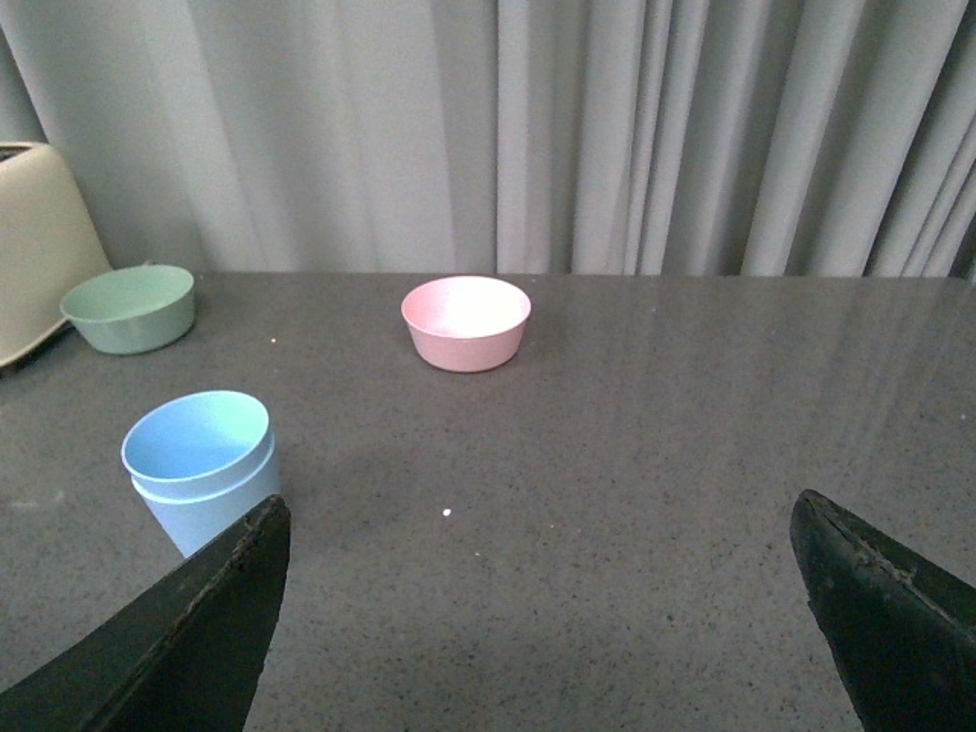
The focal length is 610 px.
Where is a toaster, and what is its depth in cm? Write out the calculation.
Location: (52, 250)
Edges: (54, 151), (54, 331)
Size in the image = 331 - 151 = 180 px
Actual size ~ 18.8 cm
Distance = focal length * actual size / size in the image = 610 * 18.8 / 180 = 63.7 cm
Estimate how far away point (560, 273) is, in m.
0.75
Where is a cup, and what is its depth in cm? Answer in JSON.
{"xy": [199, 458], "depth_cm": 37.6}
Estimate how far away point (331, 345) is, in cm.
60.4
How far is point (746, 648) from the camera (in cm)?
33.0
